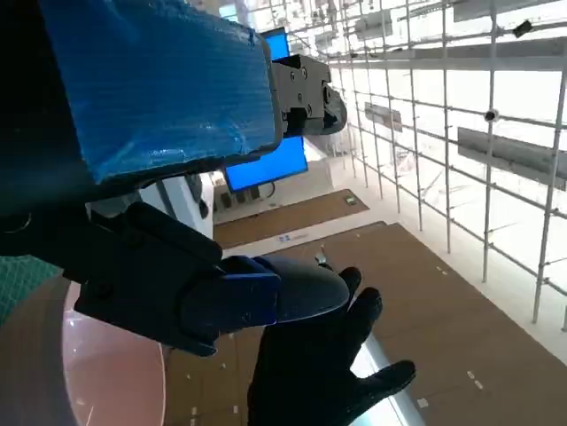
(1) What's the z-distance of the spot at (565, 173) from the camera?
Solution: It's about 96.4 inches away.
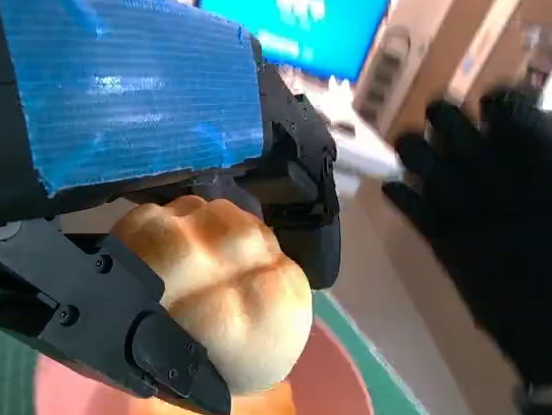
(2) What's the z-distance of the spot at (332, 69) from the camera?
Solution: It's about 51.6 inches away.
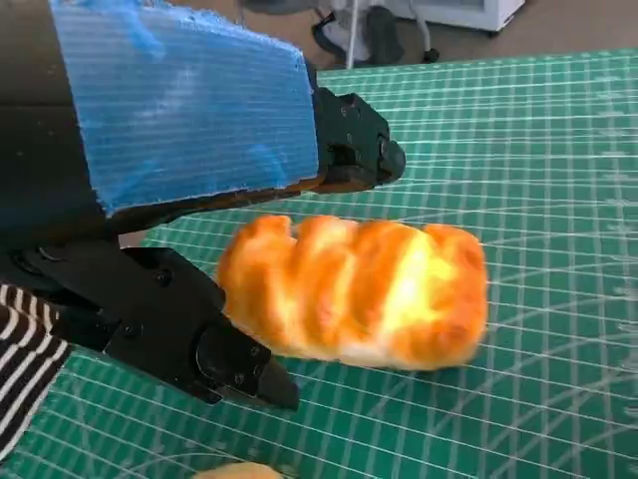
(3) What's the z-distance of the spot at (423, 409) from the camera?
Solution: It's about 6.2 inches away.
